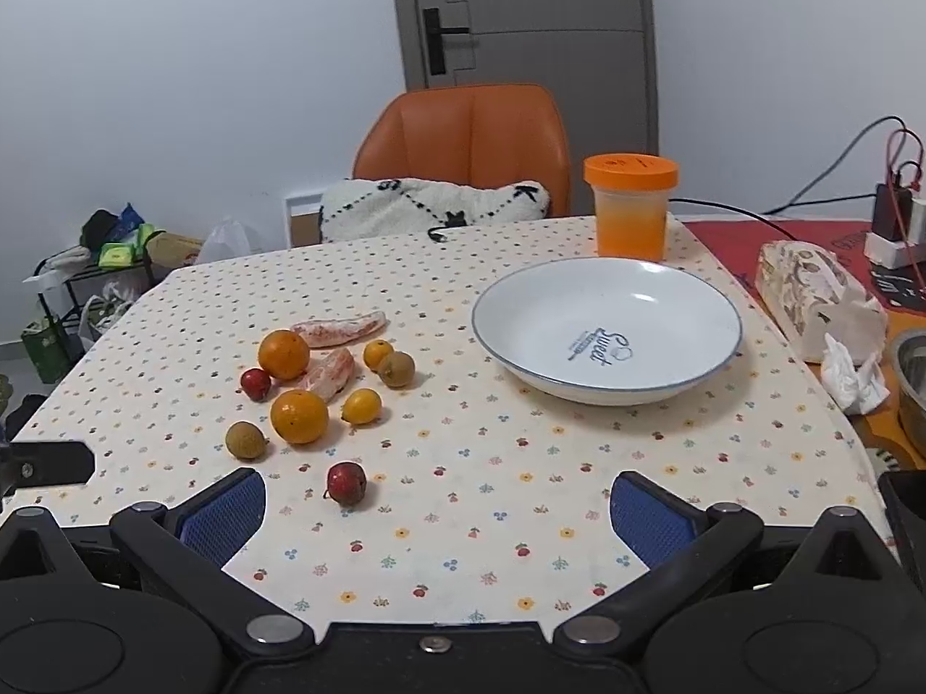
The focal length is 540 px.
[request] If someone looks at a mirrored copy of this photo, which side, left or right, should they search for the orange-lidded cup?
[reply] Left
[request] If the camera wanted to lean toward the orange-lidded cup, which way would it lean, right or left?
[reply] Right
[request] Would the small orange at pixel 284,354 appear on the left or right if this photo were shown mirrored?
[reply] Right
